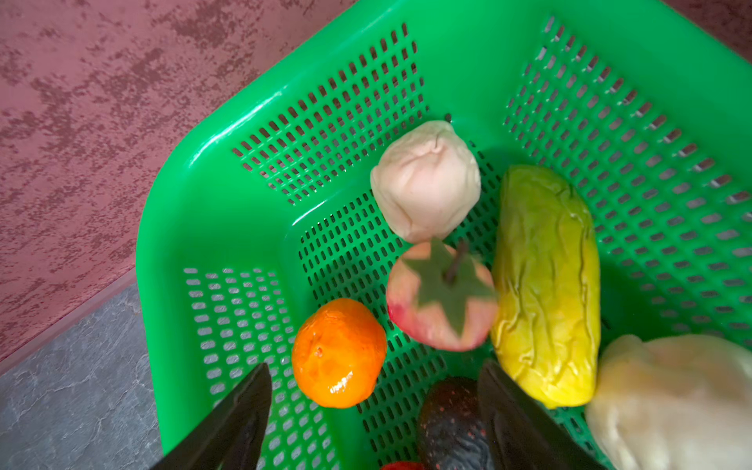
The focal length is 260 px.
Question: Which of the yellow-green mango or the small cream bumpy fruit seen at (425, 181) could be slid left, as the camera sees it, without getting any closer to the other?
Answer: The small cream bumpy fruit.

Question: If this photo were mirrored top-to-bottom, would the small cream bumpy fruit seen at (425, 181) appear on the right or left of the yellow-green mango?
Answer: Left.

Question: Does nudging the larger cream fruit seen at (670, 398) on its left side, as the camera sees it, move it farther or closer, relative to the dark avocado?
Answer: Farther.

Question: Which would be the incorrect pick if the instruction was 'take the one on the right in this view', the dark avocado or the larger cream fruit seen at (670, 398)?
Answer: The dark avocado.

